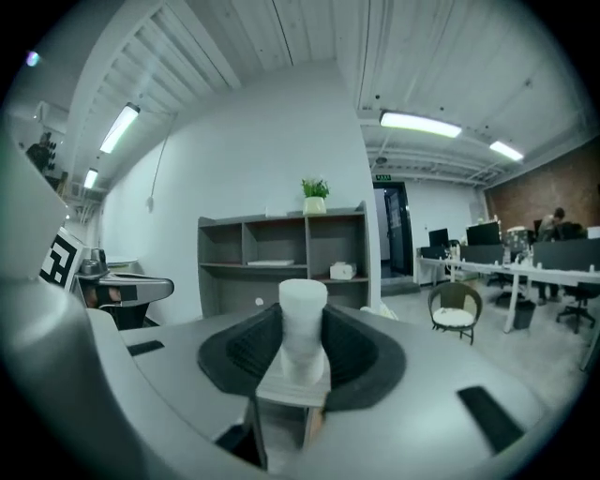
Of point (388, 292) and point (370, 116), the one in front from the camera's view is point (370, 116).
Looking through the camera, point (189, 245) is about 82.9 cm away.
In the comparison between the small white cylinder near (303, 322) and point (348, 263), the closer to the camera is the small white cylinder near (303, 322).
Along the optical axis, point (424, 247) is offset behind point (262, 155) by 164.9 cm.
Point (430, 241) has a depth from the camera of 231.6 cm.
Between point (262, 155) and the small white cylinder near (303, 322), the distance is 91.5 cm.
